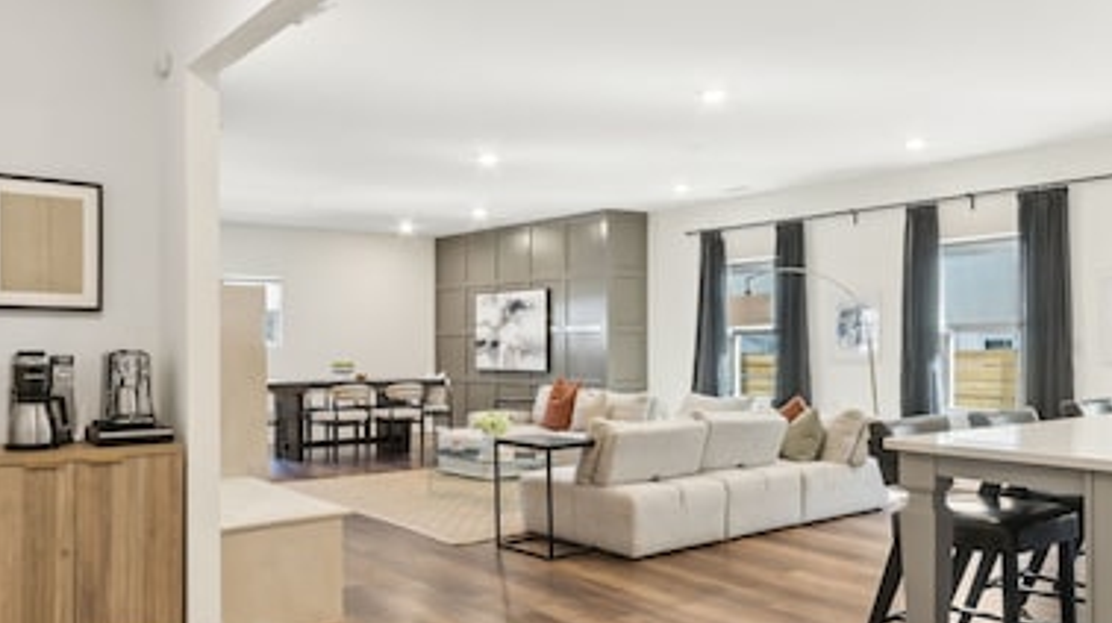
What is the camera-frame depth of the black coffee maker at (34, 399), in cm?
363.7
